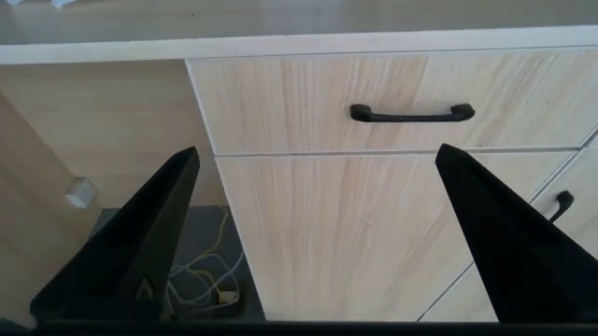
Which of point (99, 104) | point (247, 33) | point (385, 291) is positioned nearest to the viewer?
point (247, 33)

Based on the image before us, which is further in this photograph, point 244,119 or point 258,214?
point 258,214

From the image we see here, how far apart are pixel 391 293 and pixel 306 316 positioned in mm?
272

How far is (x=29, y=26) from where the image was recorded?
0.33 metres

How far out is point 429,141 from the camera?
1.409 ft

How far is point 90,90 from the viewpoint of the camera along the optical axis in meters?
0.90

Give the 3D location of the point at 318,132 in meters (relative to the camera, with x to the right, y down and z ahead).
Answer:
(0.028, -0.047, 0.401)

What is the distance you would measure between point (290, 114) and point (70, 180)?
3.863ft

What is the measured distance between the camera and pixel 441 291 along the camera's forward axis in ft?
2.59

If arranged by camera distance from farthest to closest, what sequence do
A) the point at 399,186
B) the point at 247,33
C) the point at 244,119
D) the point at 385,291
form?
the point at 385,291
the point at 399,186
the point at 244,119
the point at 247,33

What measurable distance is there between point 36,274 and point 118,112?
2.054 ft

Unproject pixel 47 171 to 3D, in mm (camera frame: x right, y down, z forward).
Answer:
(-874, 10, 1067)

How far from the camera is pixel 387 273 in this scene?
0.69 metres

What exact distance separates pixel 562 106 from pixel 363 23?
30.2 centimetres

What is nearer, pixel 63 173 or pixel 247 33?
pixel 247 33

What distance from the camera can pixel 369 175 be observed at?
464 millimetres

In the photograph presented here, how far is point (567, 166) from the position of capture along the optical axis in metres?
0.46

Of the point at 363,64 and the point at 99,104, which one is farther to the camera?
the point at 99,104

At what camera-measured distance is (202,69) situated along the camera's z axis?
0.31 metres

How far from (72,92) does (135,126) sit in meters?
0.19

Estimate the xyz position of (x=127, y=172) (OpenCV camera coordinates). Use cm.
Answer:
(-64.8, 1.5, 117.2)

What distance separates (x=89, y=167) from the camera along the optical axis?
3.783ft

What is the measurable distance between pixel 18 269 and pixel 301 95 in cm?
114.7
